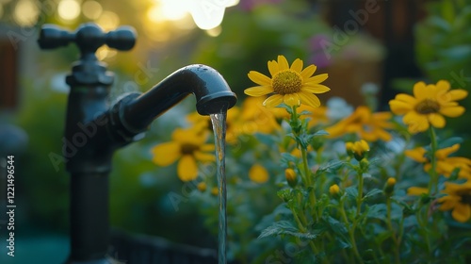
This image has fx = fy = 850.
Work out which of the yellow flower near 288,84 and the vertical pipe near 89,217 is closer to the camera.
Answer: The yellow flower
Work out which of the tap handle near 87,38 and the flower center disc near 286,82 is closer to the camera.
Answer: The flower center disc
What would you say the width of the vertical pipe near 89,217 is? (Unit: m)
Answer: 0.030 meters
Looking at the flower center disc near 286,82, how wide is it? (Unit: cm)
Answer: 2.0 centimeters
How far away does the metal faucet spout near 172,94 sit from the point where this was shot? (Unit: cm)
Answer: 61.6 centimeters
